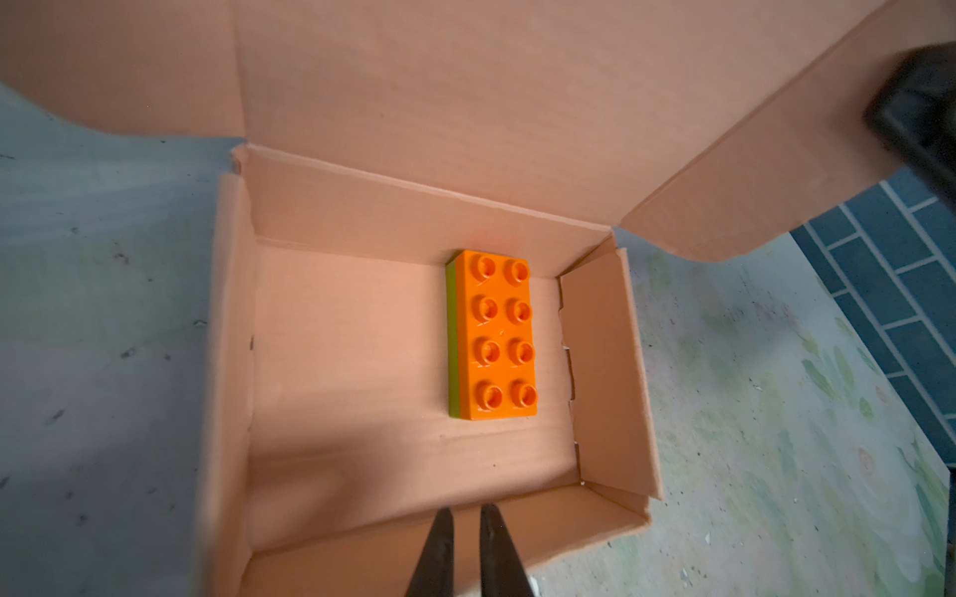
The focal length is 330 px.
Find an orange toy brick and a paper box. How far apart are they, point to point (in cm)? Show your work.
Orange toy brick: pixel (493, 390), depth ≈ 13.6 cm
Paper box: pixel (502, 127), depth ≈ 9.6 cm
Gap across the image ≈ 7.8 cm
Depth gap = 13.6 - 9.6 = 4.0 cm
Straight-line distance = sqrt(gap across the image^2 + depth gap^2) = sqrt(7.8^2 + 4.0^2) = 8.8 cm
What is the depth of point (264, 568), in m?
0.101
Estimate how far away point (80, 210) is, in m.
0.120
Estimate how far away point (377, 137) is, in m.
0.094
